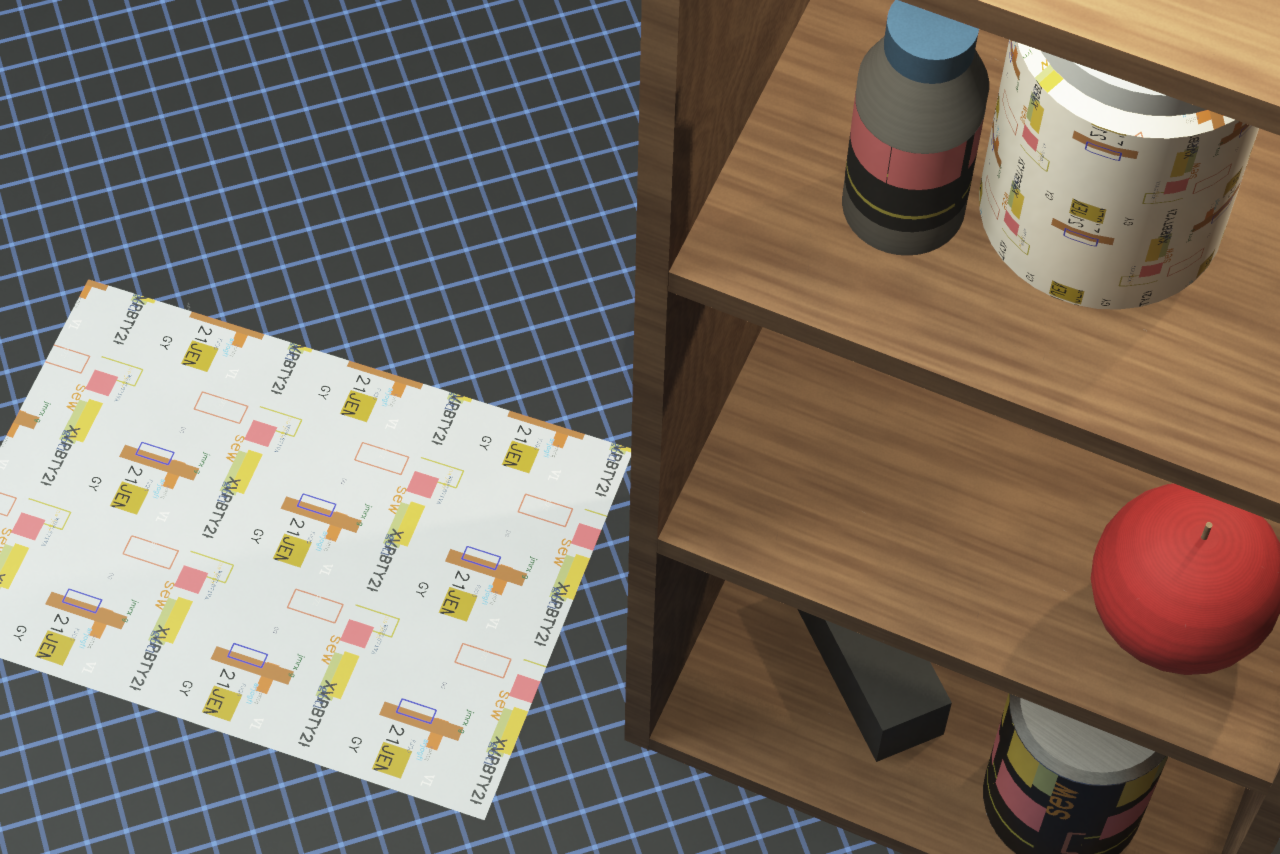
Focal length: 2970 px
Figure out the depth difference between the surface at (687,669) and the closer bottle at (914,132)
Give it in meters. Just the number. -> 0.43
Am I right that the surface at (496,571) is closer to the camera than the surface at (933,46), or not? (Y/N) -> N
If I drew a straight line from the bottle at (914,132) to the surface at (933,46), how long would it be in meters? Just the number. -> 0.03
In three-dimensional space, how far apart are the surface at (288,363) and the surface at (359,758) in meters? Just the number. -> 0.22
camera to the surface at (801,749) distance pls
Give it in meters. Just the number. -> 1.39
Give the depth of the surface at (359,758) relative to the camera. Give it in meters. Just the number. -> 1.40
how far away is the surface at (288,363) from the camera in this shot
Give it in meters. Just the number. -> 1.50
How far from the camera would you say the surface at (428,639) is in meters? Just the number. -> 1.43
